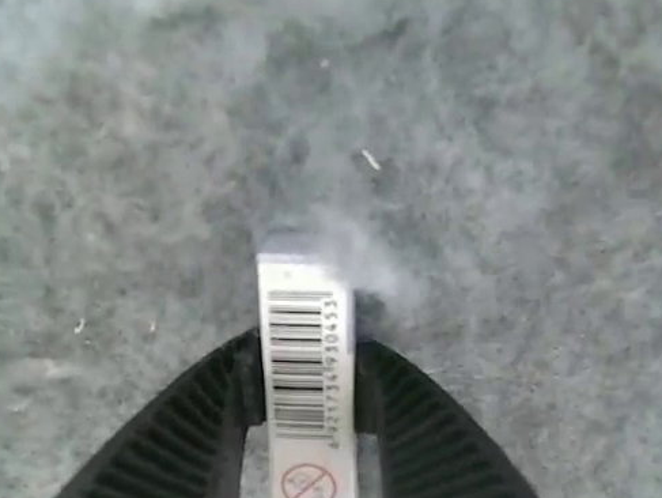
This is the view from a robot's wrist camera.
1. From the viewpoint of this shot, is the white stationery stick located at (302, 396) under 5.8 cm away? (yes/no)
No.
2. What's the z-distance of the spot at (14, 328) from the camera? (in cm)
12.6
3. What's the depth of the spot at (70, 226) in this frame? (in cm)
11.9
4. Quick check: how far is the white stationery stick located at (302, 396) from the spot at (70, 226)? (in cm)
5.5
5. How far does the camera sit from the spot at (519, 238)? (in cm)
11.8
